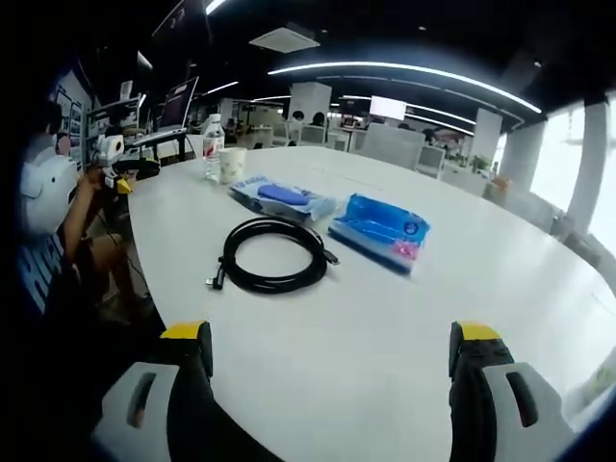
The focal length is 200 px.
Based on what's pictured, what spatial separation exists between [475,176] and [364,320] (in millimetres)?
3485

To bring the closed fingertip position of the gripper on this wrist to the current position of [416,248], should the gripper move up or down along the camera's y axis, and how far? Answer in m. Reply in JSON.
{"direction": "up", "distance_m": 0.039}

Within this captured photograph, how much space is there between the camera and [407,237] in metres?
0.248

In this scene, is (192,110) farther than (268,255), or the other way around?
(192,110)

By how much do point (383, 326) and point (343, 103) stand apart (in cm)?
433.8

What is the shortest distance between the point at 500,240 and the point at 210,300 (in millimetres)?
627

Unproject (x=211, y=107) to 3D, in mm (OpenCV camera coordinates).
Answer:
(-3125, -3444, 4053)

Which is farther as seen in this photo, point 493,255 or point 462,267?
point 493,255

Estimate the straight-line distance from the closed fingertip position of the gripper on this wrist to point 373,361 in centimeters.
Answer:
5.6

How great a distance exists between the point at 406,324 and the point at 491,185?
11.286 ft

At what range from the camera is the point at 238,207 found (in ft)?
1.139

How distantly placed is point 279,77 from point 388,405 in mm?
5890

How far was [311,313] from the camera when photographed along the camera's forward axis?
0.179 m

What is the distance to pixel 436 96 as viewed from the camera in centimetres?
397.7

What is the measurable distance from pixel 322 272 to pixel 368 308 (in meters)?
0.062

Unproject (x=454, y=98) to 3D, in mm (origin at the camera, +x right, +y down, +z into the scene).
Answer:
(3464, -3712, 3821)

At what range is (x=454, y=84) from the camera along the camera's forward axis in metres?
3.156

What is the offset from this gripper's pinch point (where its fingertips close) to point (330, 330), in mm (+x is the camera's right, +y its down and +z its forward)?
(-8, 28, 38)

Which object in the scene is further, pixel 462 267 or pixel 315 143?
pixel 315 143

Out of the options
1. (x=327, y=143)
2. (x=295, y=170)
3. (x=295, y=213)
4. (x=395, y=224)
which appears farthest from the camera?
(x=327, y=143)

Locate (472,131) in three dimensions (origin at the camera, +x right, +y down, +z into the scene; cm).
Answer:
(405.2, -290.5, 411.3)

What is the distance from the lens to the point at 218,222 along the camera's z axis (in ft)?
0.958

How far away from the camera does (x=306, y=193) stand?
0.420 m

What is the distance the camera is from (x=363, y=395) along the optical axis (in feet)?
0.376

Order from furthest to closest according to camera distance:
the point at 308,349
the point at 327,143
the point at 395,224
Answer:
the point at 327,143 → the point at 395,224 → the point at 308,349

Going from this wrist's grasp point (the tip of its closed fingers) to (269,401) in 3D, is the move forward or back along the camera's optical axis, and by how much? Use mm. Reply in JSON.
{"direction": "back", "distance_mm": 26}

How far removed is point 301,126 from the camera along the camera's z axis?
309.2cm
